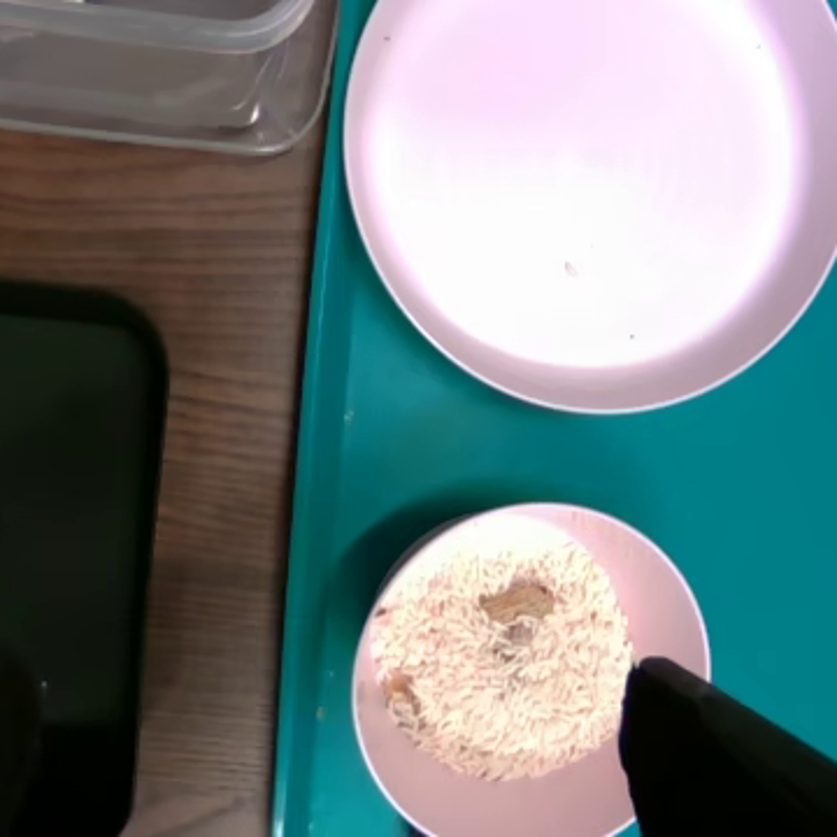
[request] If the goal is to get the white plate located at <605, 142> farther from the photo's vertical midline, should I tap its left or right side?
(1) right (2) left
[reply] 2
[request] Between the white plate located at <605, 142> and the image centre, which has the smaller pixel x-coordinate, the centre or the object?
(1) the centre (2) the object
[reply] 1
